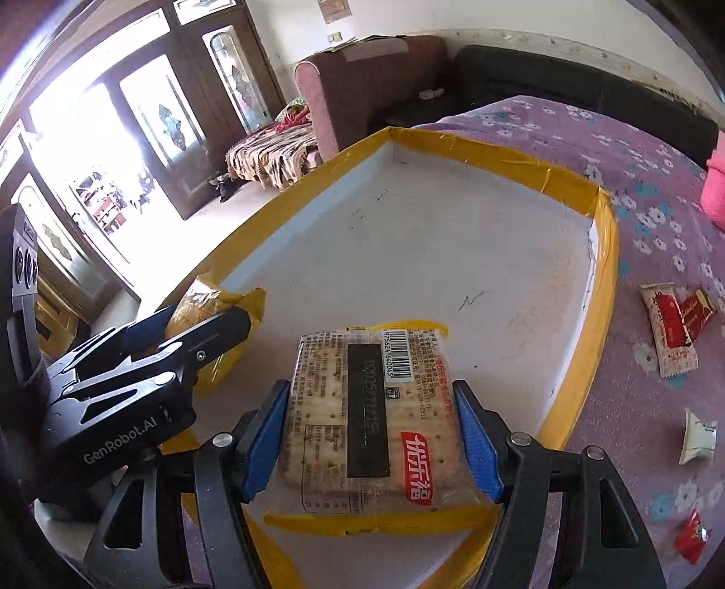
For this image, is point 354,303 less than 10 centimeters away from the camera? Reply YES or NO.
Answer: NO
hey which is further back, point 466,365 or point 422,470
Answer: Point 466,365
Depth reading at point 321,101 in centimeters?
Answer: 94.0 centimeters
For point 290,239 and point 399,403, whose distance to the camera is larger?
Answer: Point 290,239
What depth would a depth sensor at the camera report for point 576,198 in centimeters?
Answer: 16.5 centimeters
